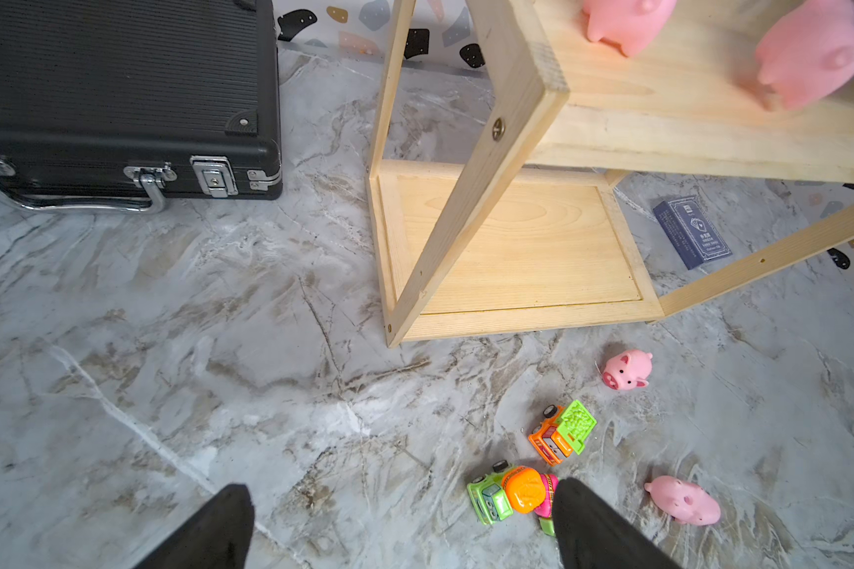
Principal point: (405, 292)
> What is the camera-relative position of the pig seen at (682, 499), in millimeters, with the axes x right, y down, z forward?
(238, 151, 281)
